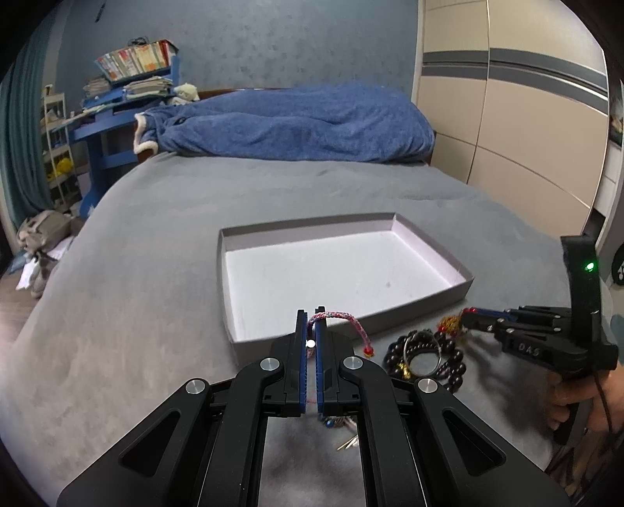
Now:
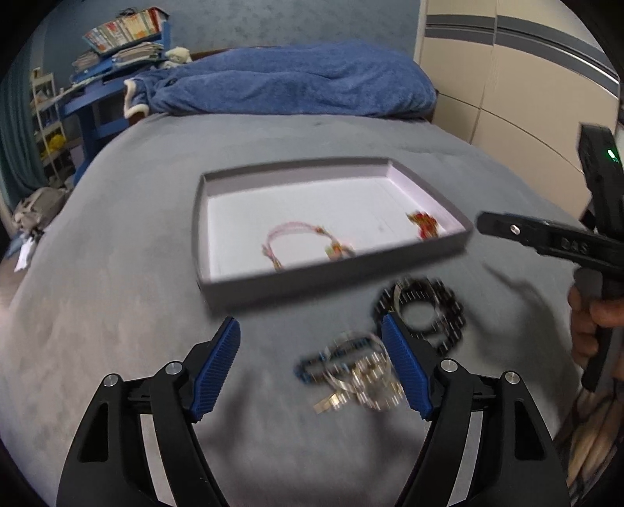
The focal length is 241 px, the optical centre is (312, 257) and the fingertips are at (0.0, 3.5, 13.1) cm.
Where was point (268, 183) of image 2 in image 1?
[282, 239]
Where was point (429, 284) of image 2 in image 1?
[433, 336]
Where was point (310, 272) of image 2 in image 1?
[330, 332]
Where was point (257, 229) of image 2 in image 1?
[275, 286]
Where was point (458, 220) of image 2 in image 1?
[458, 271]
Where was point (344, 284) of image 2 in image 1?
[357, 339]
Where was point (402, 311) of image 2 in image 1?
[409, 360]
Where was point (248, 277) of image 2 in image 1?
[275, 338]
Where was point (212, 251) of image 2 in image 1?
[234, 306]
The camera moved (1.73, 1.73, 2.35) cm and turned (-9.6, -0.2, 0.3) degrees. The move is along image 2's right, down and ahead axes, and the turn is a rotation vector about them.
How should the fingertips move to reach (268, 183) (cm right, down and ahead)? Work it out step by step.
In image 1: (282, 239)
Lens distortion: too large to triangulate
Depth ≈ 31.3 cm
Right of the camera ≈ -6.0 cm
Down from the camera ≈ -10.1 cm
Offset = (right, down, depth) - fingertips = (-6.0, -10.1, 31.3) - (0.0, 3.5, 13.1) = (-6.0, -13.6, 18.2) cm
Between the fingers? no
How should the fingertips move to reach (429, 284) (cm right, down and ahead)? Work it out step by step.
In image 1: (433, 336)
Lens distortion: too large to triangulate
Depth ≈ 19.7 cm
Right of the camera ≈ 10.5 cm
Down from the camera ≈ 2.4 cm
Offset = (right, down, depth) - fingertips = (10.5, 2.4, 19.7) - (0.0, 3.5, 13.1) = (10.5, -1.1, 6.6) cm
Between the fingers? no
